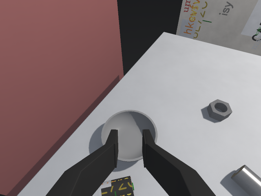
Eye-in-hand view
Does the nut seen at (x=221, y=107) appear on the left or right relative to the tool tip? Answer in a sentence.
With respect to the fingers, the nut seen at (x=221, y=107) is located on the right.
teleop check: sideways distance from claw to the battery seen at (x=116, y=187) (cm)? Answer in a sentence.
The sideways correction needed to align the end effector with the battery seen at (x=116, y=187) is 1.7 centimeters to the left.
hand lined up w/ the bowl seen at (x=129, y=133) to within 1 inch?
No
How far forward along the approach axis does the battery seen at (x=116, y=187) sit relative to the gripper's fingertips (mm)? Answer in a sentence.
The approach-axis offset between the TCP and the battery seen at (x=116, y=187) is 31 millimeters.
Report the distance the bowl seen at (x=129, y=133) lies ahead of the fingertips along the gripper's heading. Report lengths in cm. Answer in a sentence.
Along the gripper's pointing direction, the bowl seen at (x=129, y=133) lies ahead of the fingertips by 11.3 centimeters.
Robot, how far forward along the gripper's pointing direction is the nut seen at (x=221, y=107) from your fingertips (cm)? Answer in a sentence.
For the fingertips to be even with the nut seen at (x=221, y=107), the arm must advance 14.7 centimeters.
